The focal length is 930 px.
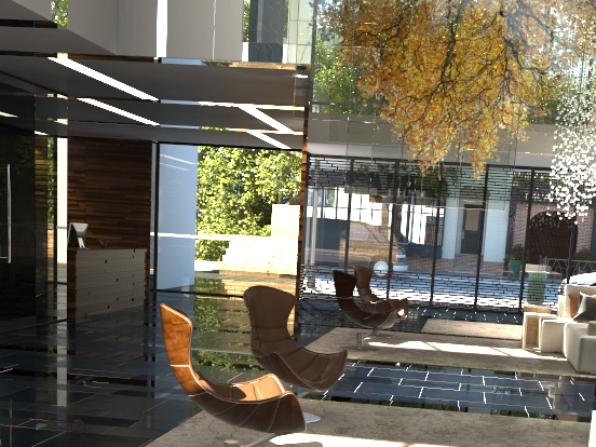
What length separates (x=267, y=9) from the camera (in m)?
7.97

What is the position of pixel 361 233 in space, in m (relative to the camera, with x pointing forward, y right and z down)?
(8.71, 0.58, 0.10)

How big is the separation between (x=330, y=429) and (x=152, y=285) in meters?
12.6

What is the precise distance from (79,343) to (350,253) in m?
3.28

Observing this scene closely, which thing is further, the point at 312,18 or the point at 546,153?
the point at 546,153

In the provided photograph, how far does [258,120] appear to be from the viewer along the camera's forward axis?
44.7 feet

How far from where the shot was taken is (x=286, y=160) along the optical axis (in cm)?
1817

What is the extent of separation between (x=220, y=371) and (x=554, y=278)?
3.18m

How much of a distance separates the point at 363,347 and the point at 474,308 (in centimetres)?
110

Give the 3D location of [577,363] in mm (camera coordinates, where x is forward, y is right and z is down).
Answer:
(8324, 2554, 1253)

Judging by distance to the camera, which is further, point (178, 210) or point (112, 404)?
point (178, 210)

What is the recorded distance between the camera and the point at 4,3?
7.35 meters

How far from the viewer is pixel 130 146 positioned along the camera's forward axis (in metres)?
18.4

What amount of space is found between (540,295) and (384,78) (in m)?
2.40

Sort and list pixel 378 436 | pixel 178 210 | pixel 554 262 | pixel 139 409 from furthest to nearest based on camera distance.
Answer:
pixel 178 210
pixel 554 262
pixel 139 409
pixel 378 436

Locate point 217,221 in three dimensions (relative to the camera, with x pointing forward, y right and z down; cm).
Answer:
(1841, -153, 1)

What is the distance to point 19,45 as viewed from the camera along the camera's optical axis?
9083mm

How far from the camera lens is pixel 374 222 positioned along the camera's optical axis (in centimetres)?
870

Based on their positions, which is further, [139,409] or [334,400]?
[334,400]

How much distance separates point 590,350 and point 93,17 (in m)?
5.23

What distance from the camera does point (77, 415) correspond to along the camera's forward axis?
20.9 ft

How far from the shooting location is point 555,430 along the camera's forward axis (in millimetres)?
6620

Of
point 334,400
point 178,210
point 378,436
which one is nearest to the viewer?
point 378,436
